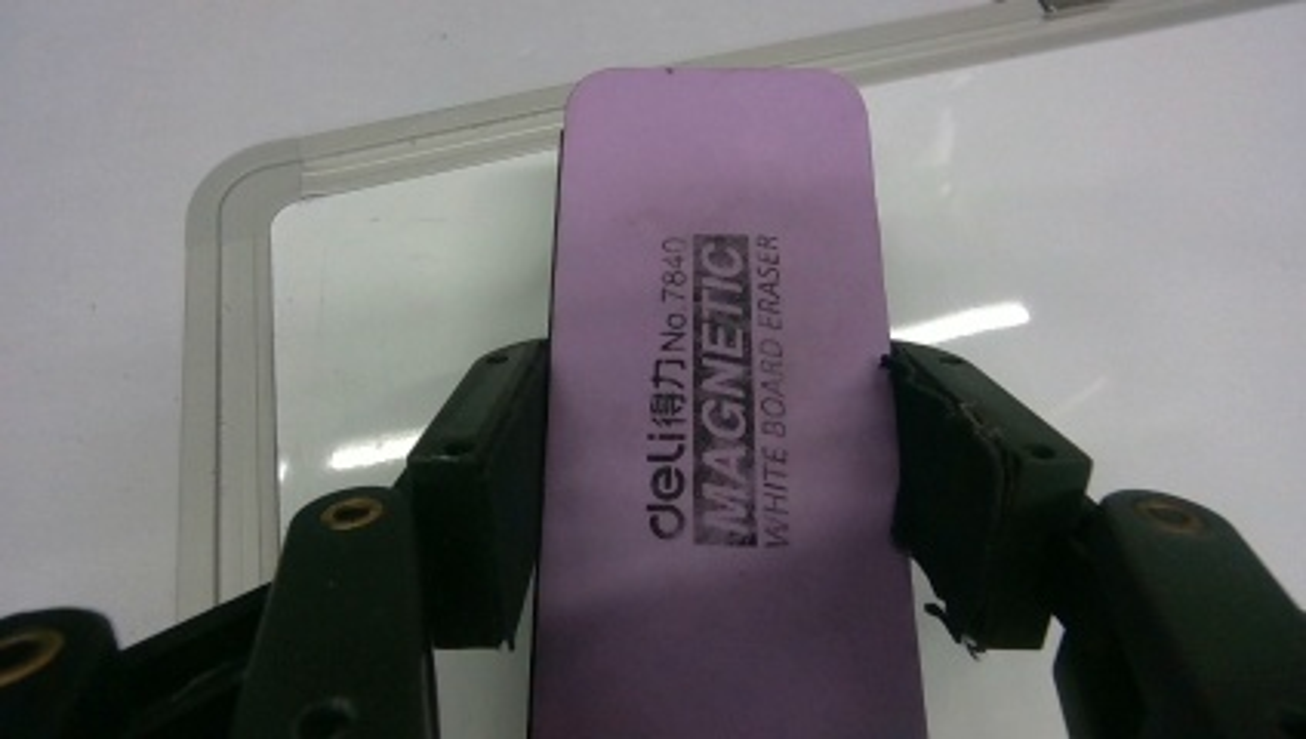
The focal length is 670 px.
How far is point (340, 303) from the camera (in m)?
0.140
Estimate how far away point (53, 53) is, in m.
0.181
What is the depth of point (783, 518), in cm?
8.2
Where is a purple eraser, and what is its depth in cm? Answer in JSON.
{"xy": [728, 623], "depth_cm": 7.9}
